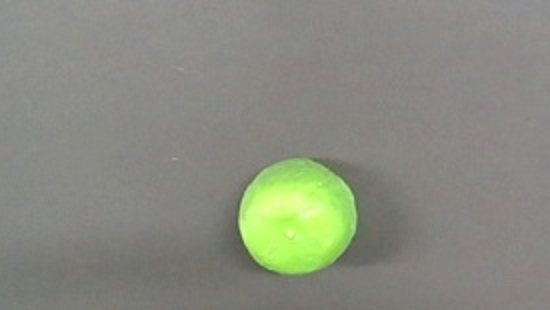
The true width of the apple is 8 cm.
